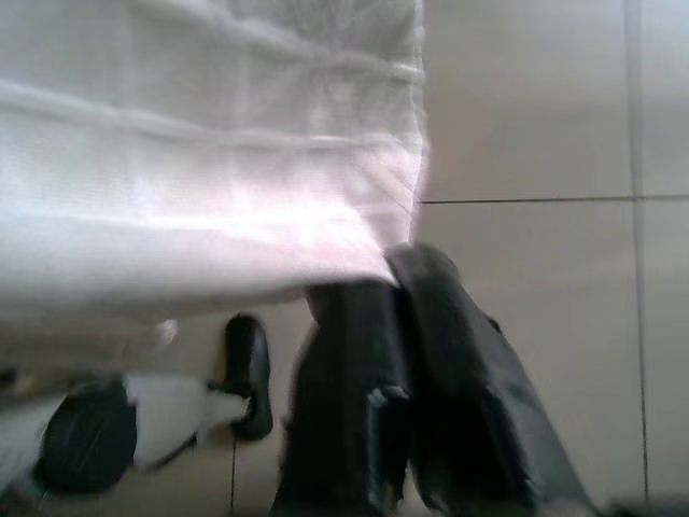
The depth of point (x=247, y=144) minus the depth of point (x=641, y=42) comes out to -479mm.
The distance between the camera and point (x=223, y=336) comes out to 617mm.
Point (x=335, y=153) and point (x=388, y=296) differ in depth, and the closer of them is point (x=388, y=296).
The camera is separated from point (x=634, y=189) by 575mm.
